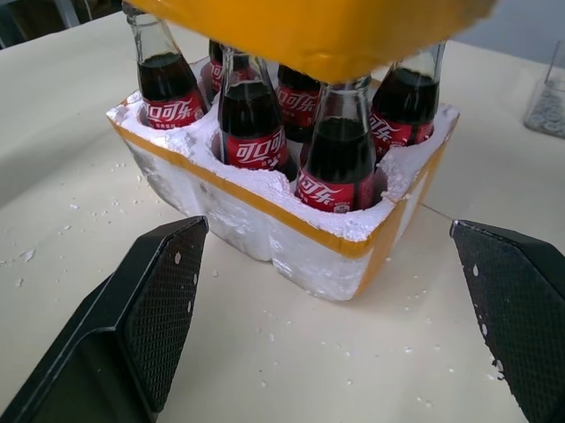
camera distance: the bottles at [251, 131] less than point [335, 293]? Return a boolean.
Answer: True
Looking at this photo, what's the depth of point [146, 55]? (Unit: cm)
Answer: 25.9 cm
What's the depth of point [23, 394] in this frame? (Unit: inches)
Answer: 2.0 in
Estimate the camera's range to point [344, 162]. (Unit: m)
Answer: 0.201 m
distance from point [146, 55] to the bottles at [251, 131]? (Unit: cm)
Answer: 10.7 cm
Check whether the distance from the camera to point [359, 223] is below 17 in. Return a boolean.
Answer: True
